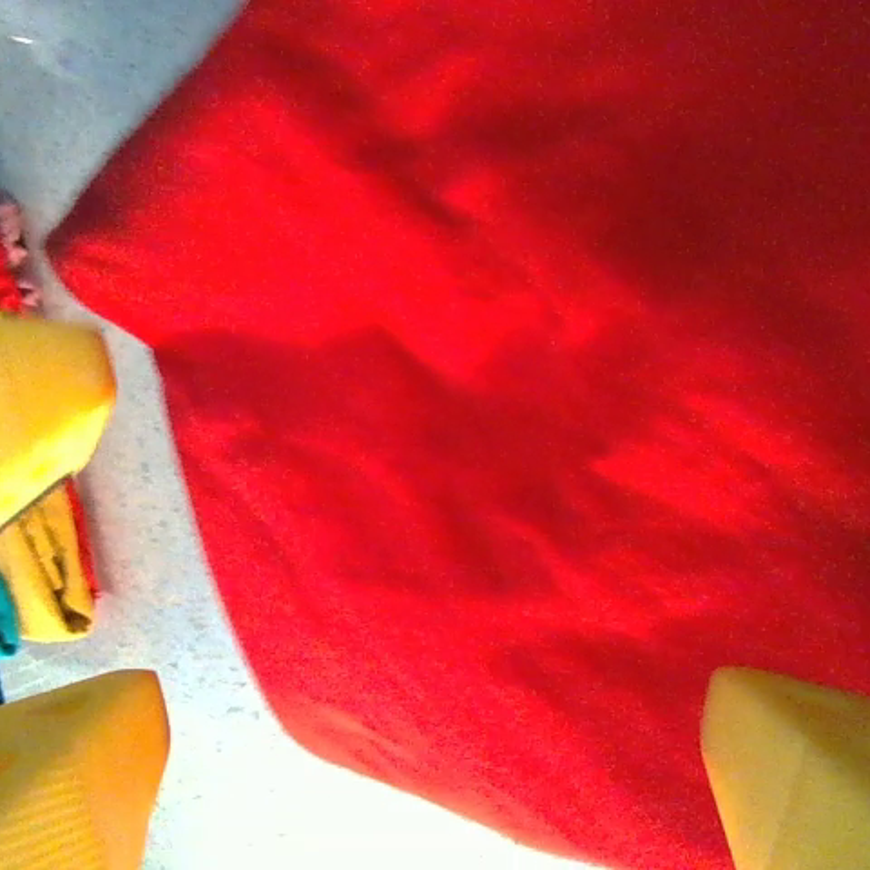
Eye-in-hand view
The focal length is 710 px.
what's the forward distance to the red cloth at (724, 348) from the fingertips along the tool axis 4.3 cm
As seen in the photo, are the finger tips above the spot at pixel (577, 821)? yes
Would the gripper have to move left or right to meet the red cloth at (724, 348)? right
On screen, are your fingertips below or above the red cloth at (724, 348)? below
